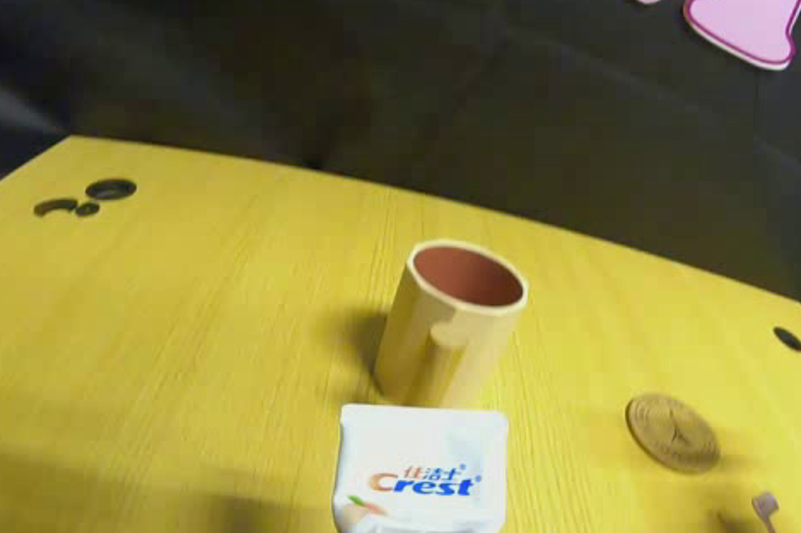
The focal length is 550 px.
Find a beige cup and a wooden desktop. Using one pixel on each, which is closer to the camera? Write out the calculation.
Beige cup: at (450, 320), depth: about 30.3 cm
Wooden desktop: at (14, 398), depth: about 26.5 cm
Depths: 26.5 < 30.3
Closer: wooden desktop
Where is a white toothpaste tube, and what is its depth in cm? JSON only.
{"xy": [420, 506], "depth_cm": 13.5}
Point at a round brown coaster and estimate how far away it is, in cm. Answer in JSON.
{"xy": [672, 433], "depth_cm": 41.7}
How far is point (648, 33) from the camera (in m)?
0.416
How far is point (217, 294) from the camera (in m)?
0.394
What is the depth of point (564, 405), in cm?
40.9
